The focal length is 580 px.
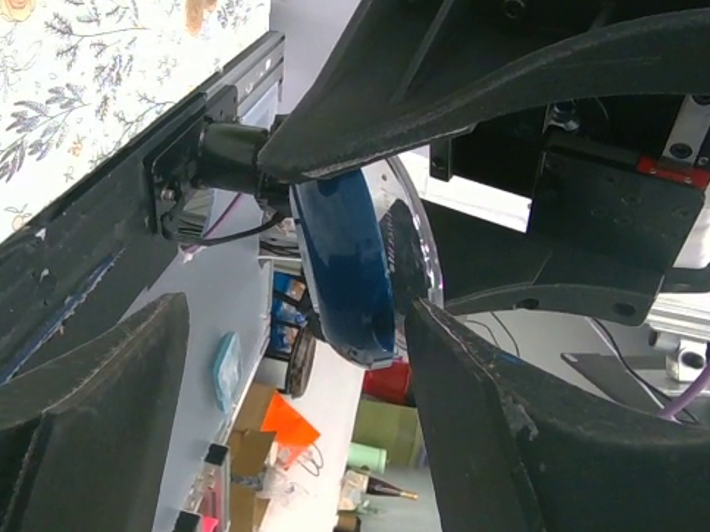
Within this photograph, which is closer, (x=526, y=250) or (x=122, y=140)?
(x=526, y=250)

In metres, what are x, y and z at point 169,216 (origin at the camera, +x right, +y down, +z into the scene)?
(-0.157, -0.042, 0.475)

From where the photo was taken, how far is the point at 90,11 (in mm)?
313

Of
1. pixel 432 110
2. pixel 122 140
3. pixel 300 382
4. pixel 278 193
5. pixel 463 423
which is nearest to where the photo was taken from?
pixel 463 423

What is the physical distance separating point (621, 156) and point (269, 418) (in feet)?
7.667

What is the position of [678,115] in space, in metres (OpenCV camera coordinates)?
(0.095, -0.044, 0.175)

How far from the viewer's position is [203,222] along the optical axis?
56.9 cm

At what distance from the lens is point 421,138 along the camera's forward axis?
0.478ft

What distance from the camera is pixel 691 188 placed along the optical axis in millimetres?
184

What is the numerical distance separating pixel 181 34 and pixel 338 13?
0.325 meters

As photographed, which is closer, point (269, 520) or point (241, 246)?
point (241, 246)

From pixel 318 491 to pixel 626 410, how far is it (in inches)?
100.76

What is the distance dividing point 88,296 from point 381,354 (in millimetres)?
291

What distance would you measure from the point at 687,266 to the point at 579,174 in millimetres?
326

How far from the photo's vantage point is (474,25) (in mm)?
164

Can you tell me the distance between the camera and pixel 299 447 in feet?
7.674

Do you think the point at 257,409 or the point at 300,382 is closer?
the point at 257,409

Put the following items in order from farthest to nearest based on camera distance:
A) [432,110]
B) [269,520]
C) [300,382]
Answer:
[300,382], [269,520], [432,110]

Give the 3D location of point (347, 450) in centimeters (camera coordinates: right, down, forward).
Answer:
(-3.7, 83.1, 265.4)

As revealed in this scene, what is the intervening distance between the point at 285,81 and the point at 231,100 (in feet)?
0.713

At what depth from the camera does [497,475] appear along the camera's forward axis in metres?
0.081

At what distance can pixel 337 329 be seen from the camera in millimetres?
156

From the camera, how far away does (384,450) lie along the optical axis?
2.780 meters
